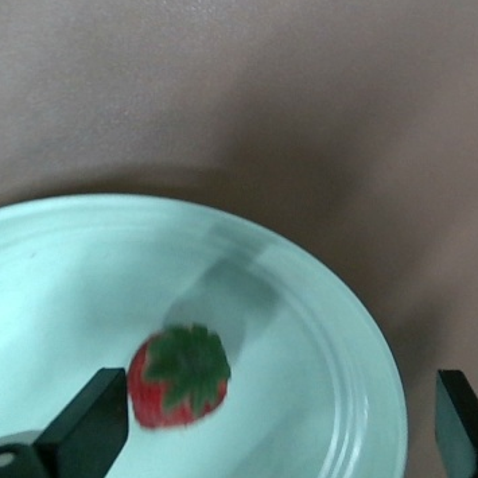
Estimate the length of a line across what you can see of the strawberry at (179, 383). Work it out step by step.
Physical size ≈ 3.1 cm
Endpoints: (175, 326), (182, 424)
Size in pixels = √((182 − 175)² + (424 − 326)²) = 98 px
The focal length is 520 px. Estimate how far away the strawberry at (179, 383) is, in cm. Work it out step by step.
Depth = focal length × physical size ÷ size in pixels = 520 × 3.1 ÷ 98 = 16.4 cm
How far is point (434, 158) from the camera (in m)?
0.191
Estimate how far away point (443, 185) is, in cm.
19.5
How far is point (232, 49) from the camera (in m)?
0.169
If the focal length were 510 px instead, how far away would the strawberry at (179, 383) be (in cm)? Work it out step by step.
Depth = focal length × physical size ÷ size in pixels = 510 × 3.1 ÷ 98 = 16.1 cm
